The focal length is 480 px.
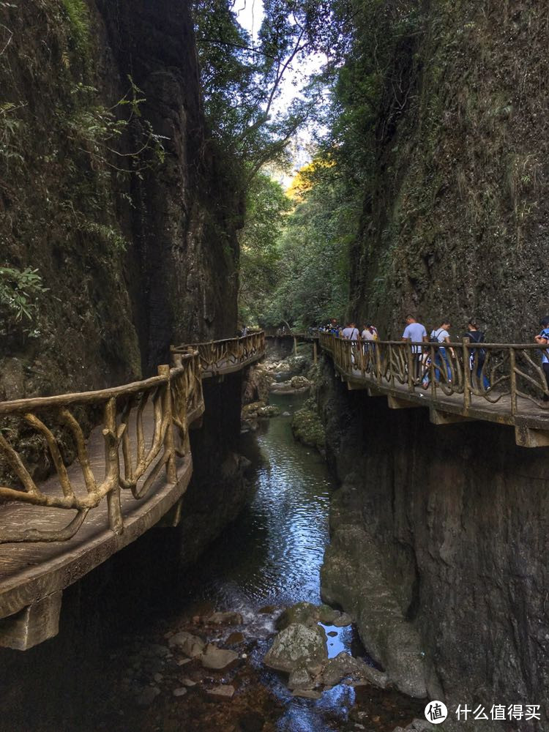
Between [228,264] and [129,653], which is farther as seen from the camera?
[228,264]

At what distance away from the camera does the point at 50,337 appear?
6.00 meters

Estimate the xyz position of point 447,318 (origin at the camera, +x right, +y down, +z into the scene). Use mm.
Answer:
(4011, -1111, 11164)

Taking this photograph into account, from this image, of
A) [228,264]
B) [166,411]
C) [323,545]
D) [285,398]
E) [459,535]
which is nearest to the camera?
[166,411]

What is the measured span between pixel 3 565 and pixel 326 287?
106 ft

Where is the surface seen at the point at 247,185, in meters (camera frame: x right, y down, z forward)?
(-1.21, -8.20, 21.91)

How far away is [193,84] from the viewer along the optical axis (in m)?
17.0

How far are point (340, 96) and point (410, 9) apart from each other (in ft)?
13.9

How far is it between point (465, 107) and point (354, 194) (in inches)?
485

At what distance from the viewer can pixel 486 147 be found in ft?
32.9

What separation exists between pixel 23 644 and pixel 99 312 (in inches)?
241

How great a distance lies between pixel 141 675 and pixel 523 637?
738 cm

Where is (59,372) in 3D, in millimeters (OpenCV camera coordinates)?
(-2696, 87, 6047)

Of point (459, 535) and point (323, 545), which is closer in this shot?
point (459, 535)

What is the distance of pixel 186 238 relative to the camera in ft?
50.7

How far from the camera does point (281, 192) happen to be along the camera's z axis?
29719 millimetres

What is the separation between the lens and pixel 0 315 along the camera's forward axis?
505cm

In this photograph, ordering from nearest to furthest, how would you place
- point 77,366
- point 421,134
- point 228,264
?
point 77,366
point 421,134
point 228,264

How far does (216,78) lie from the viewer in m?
20.3

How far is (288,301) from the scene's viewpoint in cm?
4522

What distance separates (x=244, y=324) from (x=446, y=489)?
89.3 ft

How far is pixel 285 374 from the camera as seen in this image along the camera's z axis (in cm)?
5316

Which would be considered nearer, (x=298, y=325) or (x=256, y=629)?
(x=256, y=629)
